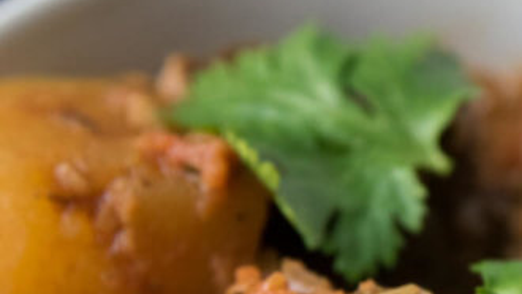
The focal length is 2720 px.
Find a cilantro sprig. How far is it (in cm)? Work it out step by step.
Location: (337, 135)
Endpoints: (201, 73), (445, 173)
Size in the image = sqrt((445 - 201)**2 + (173 - 73)**2) = 264 px
Real size ~ 3.1 cm
Depth = focal length * real size / size in the image = 2720 * 3.1 / 264 = 31.9 cm
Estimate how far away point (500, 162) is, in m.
0.351
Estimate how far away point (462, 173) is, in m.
0.340
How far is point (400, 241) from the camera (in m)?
0.315
